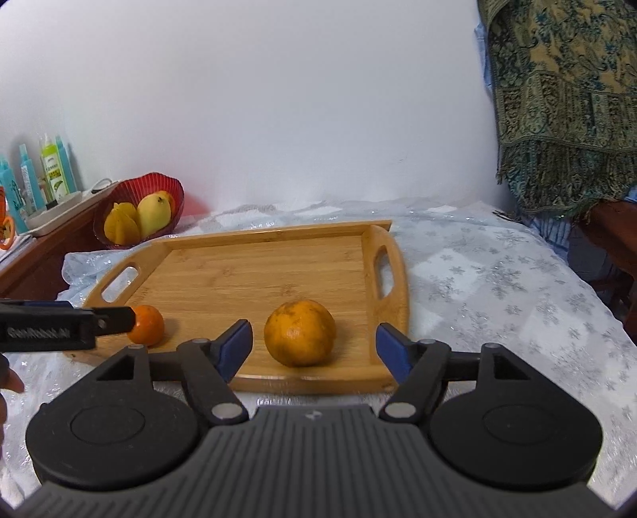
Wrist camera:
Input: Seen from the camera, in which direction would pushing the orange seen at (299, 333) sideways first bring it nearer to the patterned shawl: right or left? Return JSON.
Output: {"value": "right"}
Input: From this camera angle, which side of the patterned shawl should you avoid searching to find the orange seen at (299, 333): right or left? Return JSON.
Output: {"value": "right"}
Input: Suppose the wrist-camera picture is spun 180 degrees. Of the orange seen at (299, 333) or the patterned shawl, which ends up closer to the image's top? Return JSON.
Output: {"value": "the orange"}
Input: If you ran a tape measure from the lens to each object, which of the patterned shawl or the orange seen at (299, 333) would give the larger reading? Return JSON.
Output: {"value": "the patterned shawl"}
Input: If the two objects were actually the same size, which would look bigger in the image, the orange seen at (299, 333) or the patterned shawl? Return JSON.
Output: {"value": "the orange"}
